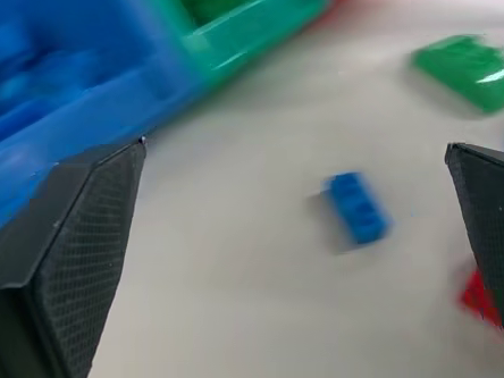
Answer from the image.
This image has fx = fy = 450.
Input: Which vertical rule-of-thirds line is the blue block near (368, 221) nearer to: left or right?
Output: Right
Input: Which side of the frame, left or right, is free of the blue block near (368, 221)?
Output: Left
